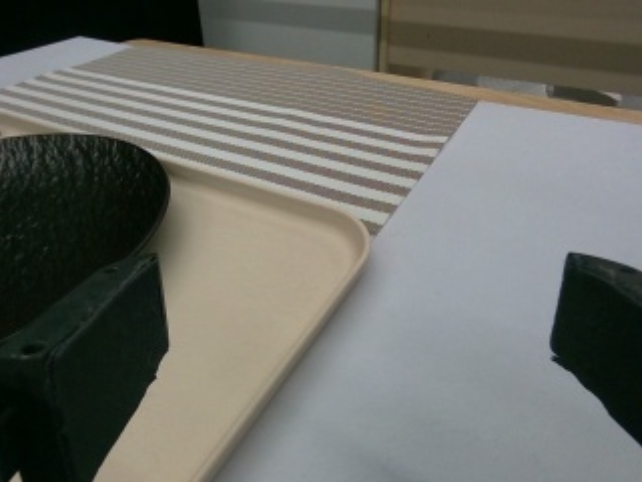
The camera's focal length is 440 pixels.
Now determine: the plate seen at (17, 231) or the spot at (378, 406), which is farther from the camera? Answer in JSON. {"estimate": "plate seen at (17, 231)"}
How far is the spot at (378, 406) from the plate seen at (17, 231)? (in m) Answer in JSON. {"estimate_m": 0.213}
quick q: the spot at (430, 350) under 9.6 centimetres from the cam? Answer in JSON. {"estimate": false}
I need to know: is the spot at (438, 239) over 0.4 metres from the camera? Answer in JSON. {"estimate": false}
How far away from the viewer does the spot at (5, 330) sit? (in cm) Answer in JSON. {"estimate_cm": 18.3}
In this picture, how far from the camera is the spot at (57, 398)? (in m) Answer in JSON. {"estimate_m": 0.058}
